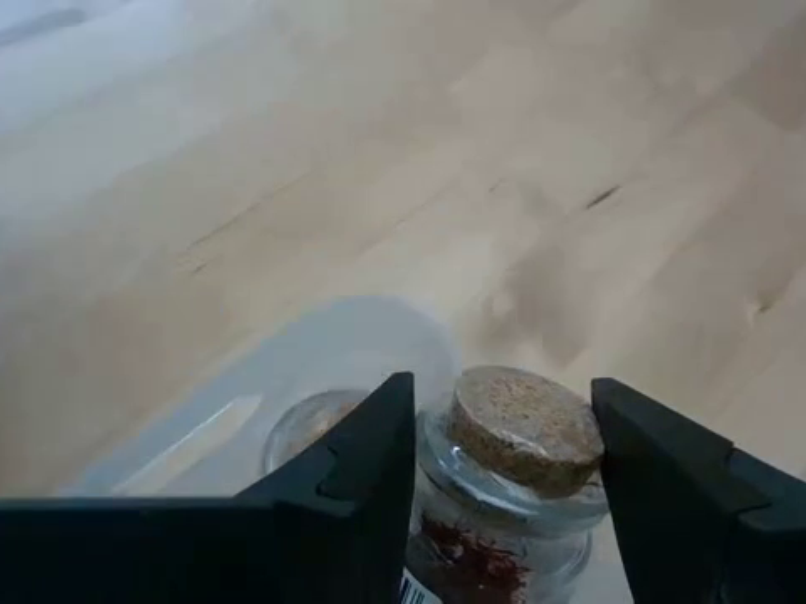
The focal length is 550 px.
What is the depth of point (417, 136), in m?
0.261
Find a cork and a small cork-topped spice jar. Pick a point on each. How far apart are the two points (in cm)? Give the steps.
Cork: pixel (523, 426), depth ≈ 9.0 cm
Small cork-topped spice jar: pixel (507, 500), depth ≈ 8.6 cm
Gap across the image ≈ 1.1 cm
Depth gap = 9.0 - 8.6 = 0.4 cm
Distance = √(gap across the image² + depth gap²) = √(1.1² + 0.4²) = 1.2 cm
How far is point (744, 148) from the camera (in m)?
0.286
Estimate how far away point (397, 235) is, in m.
0.238
